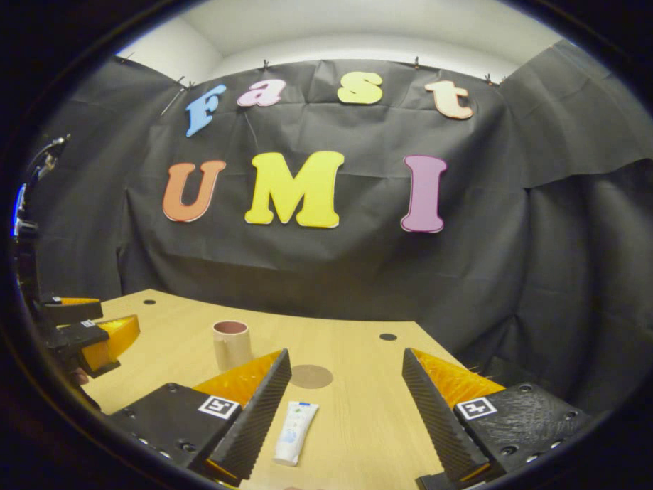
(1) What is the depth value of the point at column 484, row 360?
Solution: 61.1 cm or so.
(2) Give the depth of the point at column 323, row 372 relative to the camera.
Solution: The camera is 40.9 cm from the point at column 323, row 372.
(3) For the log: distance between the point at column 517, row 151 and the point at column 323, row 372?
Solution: My estimate is 112.0 cm.
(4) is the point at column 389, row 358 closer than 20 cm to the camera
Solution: no
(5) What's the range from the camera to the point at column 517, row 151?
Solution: Around 61.3 cm.
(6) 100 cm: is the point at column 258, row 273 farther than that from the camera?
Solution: no
